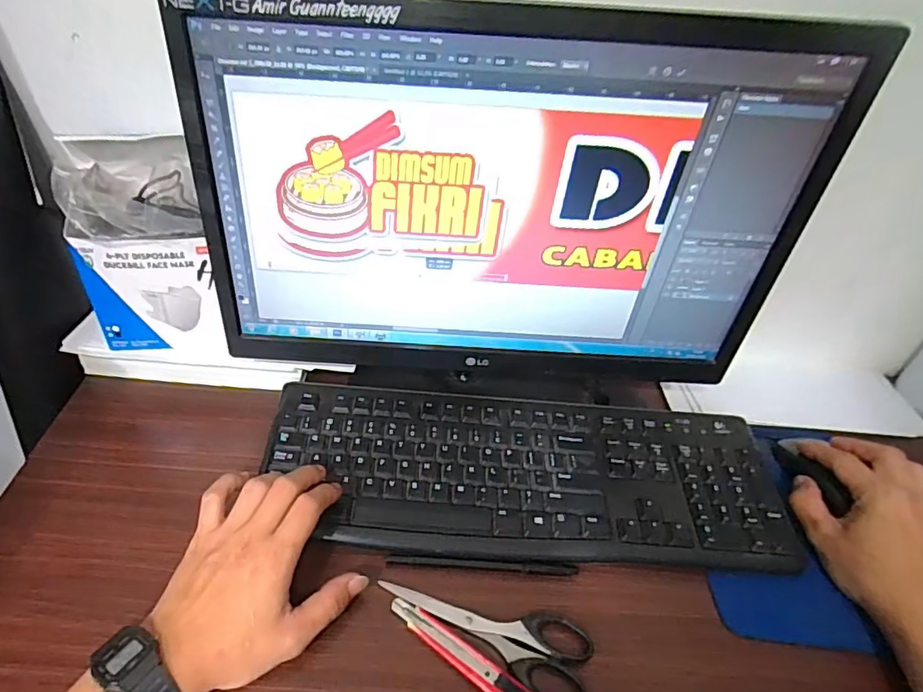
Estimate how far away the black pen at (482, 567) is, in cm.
41.5
